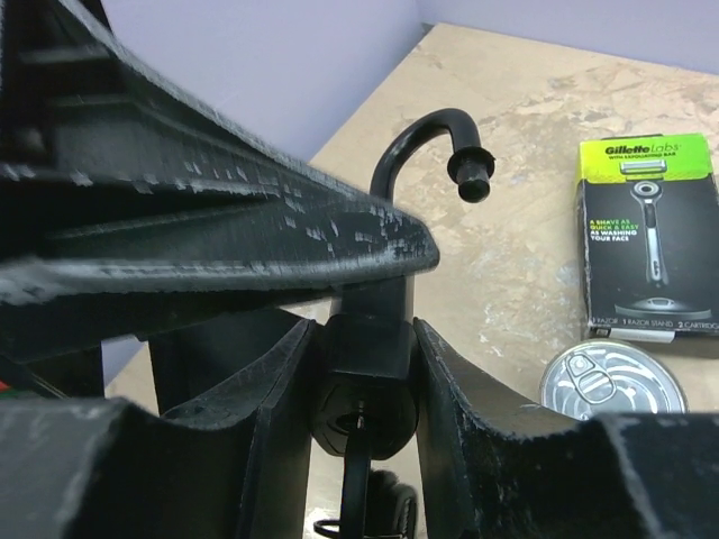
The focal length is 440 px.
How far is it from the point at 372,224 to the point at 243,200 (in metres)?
0.03

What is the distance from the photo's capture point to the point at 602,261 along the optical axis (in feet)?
1.12

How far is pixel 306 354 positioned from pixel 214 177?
0.165ft

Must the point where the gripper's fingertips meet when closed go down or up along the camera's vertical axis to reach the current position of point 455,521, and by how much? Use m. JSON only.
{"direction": "down", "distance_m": 0.024}

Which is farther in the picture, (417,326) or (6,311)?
(417,326)

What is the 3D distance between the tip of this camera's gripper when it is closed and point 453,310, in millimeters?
278

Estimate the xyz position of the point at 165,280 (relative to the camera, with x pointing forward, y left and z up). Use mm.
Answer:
(72, 33, -1)

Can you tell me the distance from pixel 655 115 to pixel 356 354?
1.629 ft

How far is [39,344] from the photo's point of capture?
72 mm

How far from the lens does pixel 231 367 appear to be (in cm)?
15.5

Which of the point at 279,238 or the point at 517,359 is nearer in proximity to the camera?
the point at 279,238

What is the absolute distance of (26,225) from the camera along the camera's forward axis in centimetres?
7.4

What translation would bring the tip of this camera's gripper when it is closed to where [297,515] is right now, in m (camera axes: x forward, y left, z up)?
(-0.044, 0.016, -0.040)

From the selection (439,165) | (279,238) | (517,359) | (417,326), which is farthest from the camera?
(439,165)

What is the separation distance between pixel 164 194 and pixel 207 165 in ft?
0.05

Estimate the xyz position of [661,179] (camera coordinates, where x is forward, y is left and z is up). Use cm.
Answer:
(36.0, -24.1, 8.0)

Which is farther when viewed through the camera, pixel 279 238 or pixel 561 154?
pixel 561 154

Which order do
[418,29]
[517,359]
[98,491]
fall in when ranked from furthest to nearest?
[418,29] → [517,359] → [98,491]

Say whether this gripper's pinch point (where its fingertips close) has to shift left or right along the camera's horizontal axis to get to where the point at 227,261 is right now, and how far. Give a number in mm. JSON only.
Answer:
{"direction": "left", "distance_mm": 25}

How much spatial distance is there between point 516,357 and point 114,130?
0.35 m

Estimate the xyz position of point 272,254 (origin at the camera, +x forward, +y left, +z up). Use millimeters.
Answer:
(87, 19, 4)

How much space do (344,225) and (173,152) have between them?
0.131 ft

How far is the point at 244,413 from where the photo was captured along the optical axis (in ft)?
0.24

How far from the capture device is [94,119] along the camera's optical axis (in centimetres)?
9.4

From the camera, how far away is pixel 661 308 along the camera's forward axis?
1.026ft

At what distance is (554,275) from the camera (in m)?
0.40

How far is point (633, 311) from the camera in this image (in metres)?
0.32
